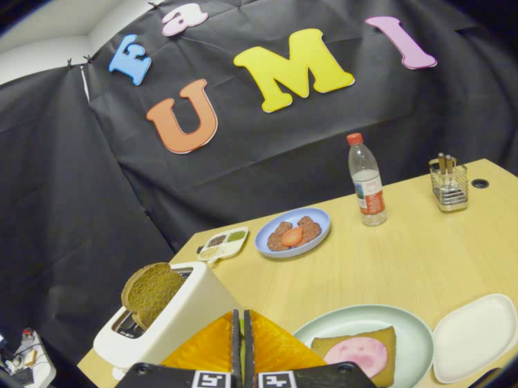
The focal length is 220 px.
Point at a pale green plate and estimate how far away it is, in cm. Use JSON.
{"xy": [413, 331], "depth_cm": 18.2}
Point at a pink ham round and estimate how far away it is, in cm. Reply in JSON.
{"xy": [357, 353], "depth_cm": 19.4}
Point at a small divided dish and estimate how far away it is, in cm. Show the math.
Pixel: (225, 243)
Endpoints: (197, 254), (247, 237)
Apparent size = √((247 - 197)² + (254 - 237)²) = 53 px
Physical size ≈ 16.9 cm
Distance from the camera = focal length · physical size / apparent size = 220 · 16.9 / 53 = 70.2 cm
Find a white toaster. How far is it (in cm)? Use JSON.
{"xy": [185, 314], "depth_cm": 22.0}
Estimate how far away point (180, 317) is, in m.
0.211
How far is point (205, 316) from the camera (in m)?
0.248
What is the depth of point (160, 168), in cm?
94.5
